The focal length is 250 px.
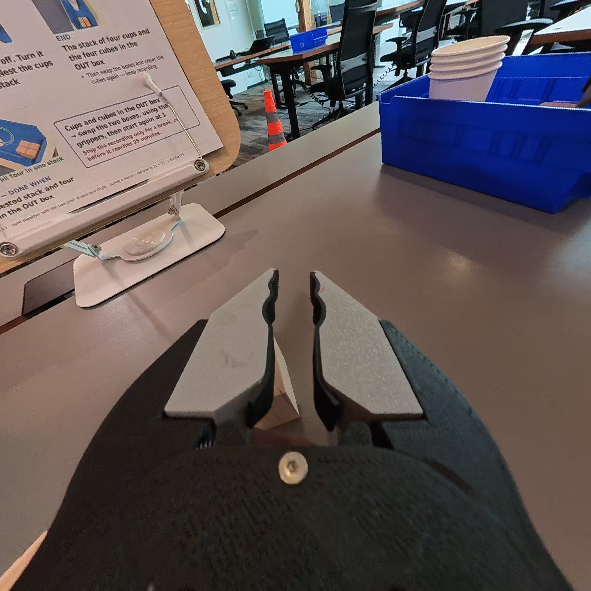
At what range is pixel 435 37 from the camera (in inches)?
114.14

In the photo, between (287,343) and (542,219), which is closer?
(287,343)

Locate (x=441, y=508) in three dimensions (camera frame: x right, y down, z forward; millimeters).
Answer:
(26, 38, 45)

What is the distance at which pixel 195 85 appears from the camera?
277 millimetres

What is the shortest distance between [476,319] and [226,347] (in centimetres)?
22.6

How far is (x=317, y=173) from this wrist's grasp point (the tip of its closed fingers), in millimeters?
390

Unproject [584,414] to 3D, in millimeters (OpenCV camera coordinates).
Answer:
(186, 76, 159)

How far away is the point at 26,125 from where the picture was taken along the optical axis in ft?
0.71

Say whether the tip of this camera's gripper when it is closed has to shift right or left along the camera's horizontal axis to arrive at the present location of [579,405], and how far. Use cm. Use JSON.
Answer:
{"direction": "right", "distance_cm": 18.7}

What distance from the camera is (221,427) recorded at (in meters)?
0.06

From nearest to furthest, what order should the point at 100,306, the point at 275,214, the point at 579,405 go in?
the point at 579,405
the point at 100,306
the point at 275,214

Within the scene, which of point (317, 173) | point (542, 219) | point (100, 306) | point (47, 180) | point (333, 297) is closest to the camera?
point (333, 297)

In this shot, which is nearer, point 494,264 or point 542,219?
point 494,264

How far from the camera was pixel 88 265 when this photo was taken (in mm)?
393

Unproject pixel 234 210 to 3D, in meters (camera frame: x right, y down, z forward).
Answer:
(-0.107, -0.150, 0.436)

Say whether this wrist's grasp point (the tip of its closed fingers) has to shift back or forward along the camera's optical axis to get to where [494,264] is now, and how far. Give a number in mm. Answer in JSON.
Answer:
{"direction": "forward", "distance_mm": 100}

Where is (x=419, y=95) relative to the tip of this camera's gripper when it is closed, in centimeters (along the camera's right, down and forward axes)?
(21.3, -32.7, 27.1)

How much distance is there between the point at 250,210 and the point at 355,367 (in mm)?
400

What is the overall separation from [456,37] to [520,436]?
546.8cm

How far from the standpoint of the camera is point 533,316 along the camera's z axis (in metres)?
0.21

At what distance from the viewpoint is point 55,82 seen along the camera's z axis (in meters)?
0.22

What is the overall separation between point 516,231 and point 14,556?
51.1 cm

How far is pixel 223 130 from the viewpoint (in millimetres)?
302

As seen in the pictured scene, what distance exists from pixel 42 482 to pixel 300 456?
268 millimetres

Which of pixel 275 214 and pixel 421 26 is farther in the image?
pixel 421 26

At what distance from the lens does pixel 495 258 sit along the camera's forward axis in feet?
0.84

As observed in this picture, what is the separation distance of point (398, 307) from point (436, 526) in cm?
21.3
